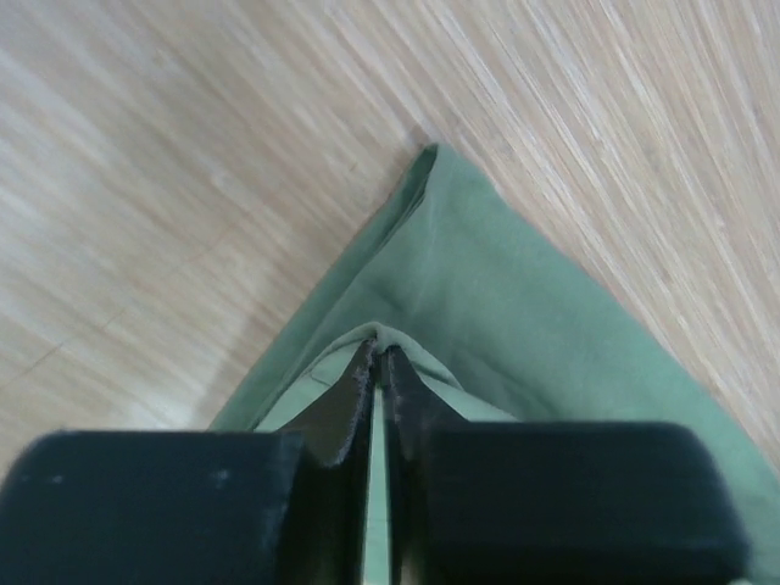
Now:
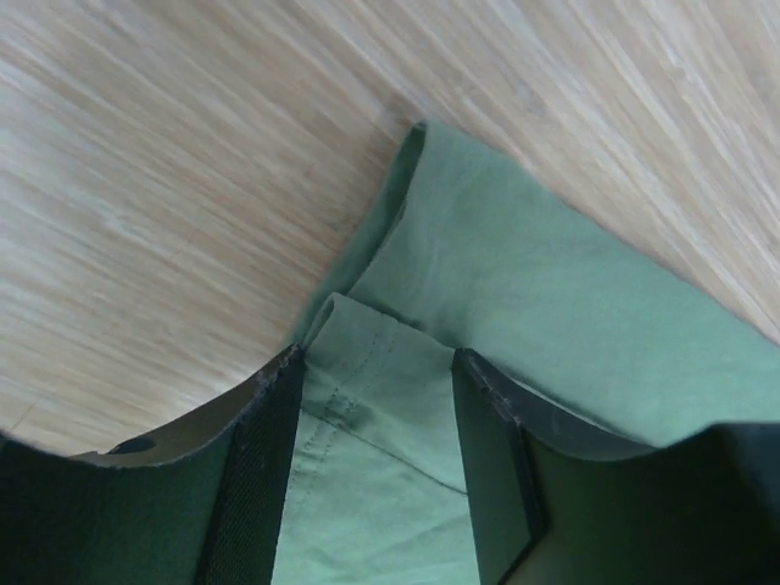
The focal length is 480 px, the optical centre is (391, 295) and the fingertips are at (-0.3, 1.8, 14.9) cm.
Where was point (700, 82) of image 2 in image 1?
[613, 151]
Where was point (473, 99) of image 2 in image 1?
[466, 137]
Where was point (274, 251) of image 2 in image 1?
[320, 220]
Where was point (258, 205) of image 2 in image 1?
[316, 185]
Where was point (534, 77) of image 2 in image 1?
[506, 130]
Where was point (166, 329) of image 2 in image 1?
[234, 266]
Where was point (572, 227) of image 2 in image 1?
[523, 234]
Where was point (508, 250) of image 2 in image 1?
[480, 243]
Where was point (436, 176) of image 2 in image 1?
[439, 185]
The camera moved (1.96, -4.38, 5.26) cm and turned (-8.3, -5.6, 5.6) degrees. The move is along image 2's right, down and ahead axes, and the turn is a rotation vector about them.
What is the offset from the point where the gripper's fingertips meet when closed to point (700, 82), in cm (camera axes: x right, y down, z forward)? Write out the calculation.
Match in image 1: (613, 151)
Lens distortion: small
Corrected for the turn = (613, 151) rotated by (8.3, 5.6, -5.6) degrees = (668, 34)
Disparity in y = 34 - 82 = -48 px
Pixels from centre = 34 - 295 = -261 px
Depth = (focal length * move down - pixels from centre * move ahead) / disparity = (480 * (-4.38) - (-261) * 5.26) / (-48) = (-2102.4 - (-1372.86)) / (-48) = -729.54 / (-48) = 15.2 cm
Right of the camera = (x - centre x) * depth / focal length = (700 - 391) * 15.2 / 480 = 9.8 cm
Down from the camera = (y - centre y) * depth / focal length = (82 - 295) * 15.2 / 480 = -6.7 cm
From the fingertips = (right, down, depth) - fingertips = (9.8, -6.7, 15.2) - (-0.3, 1.8, 14.9) = (10.1, -8.5, 0.3) cm
Would closing now pinch that exact spot? no
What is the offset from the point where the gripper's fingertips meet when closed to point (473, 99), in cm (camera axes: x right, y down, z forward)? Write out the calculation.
Match in image 1: (466, 137)
Lens distortion: small
Corrected for the turn = (466, 137) rotated by (8.3, 5.6, -5.6) degrees = (501, 42)
Disparity in y = 42 - 99 = -57 px
Pixels from centre = 42 - 295 = -253 px
Depth = (focal length * move down - pixels from centre * move ahead) / disparity = (480 * (-4.38) - (-253) * 5.26) / (-57) = (-2102.4 - (-1330.78)) / (-57) = -771.62 / (-57) = 13.5 cm
Right of the camera = (x - centre x) * depth / focal length = (473 - 391) * 13.5 / 480 = 2.3 cm
Down from the camera = (y - centre y) * depth / focal length = (99 - 295) * 13.5 / 480 = -5.5 cm
From the fingertips = (right, down, depth) - fingertips = (2.3, -5.5, 13.5) - (-0.3, 1.8, 14.9) = (2.6, -7.3, -1.4) cm
Would closing now pinch that exact spot? no
